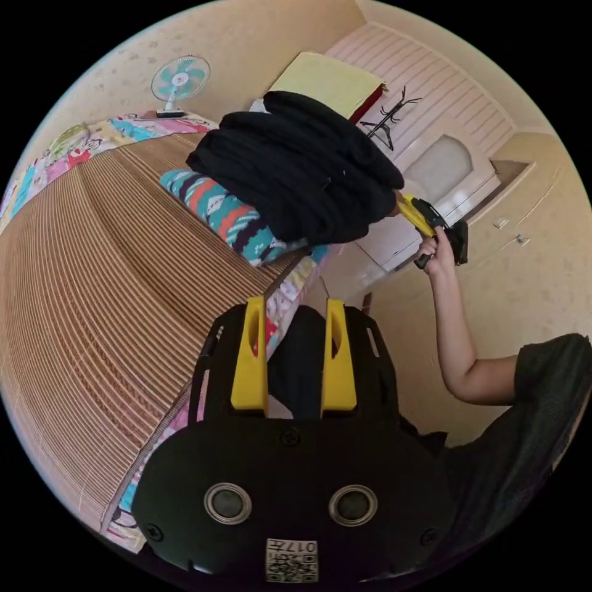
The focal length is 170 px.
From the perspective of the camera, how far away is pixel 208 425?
0.047 meters

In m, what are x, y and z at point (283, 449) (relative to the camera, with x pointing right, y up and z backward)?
(-0.005, -0.045, -0.043)

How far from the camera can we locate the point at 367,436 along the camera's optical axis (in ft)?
0.148

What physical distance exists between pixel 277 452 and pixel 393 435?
3.9 cm

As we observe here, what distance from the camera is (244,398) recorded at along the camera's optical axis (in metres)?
0.063

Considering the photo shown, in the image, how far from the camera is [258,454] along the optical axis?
0.041m

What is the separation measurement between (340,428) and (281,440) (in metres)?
0.020

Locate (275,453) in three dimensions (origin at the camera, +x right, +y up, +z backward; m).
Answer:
(-0.007, -0.046, -0.041)

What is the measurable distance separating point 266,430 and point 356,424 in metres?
0.030

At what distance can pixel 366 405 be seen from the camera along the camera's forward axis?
6.2 cm

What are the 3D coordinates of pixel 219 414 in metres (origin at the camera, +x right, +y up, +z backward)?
(-0.032, -0.044, -0.056)

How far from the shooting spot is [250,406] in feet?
0.200

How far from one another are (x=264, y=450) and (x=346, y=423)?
0.028 meters

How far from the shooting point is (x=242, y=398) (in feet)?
0.208

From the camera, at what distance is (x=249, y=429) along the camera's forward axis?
0.155ft

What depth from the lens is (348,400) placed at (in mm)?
64
